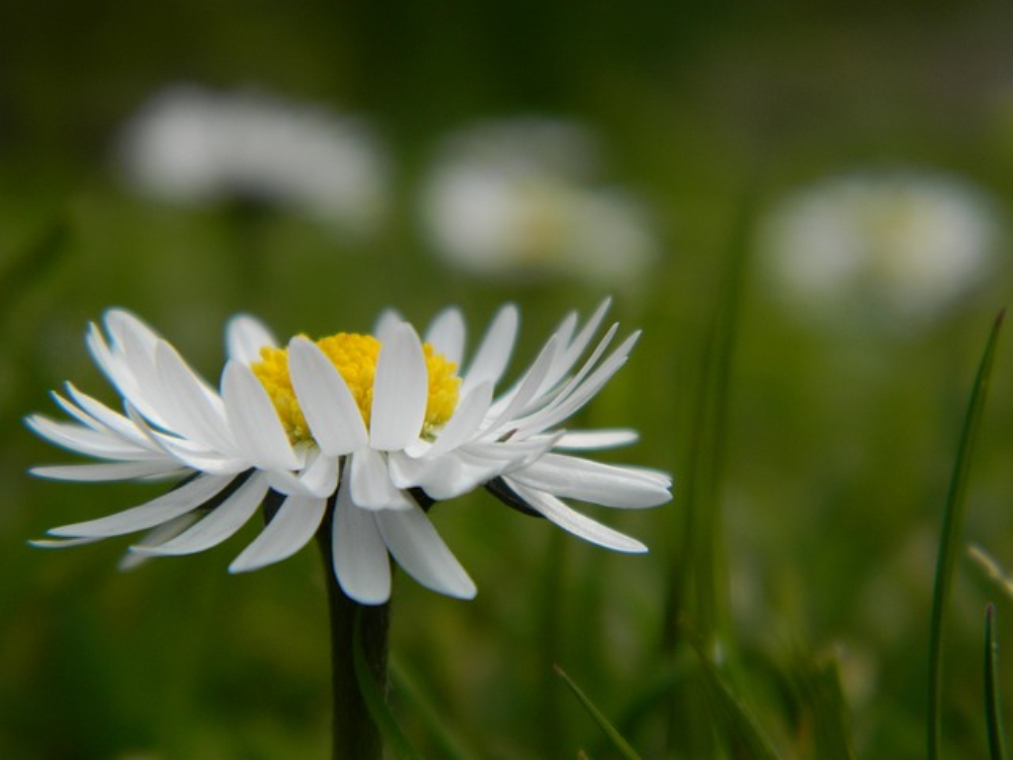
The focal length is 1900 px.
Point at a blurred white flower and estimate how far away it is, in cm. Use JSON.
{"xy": [258, 155], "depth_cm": 16.6}
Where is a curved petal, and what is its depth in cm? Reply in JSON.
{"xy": [149, 510], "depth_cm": 6.1}
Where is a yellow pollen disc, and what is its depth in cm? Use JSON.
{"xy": [356, 380], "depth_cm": 6.6}
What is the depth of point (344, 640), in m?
0.060
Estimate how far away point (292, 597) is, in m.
0.097
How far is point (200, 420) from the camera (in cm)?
6.0
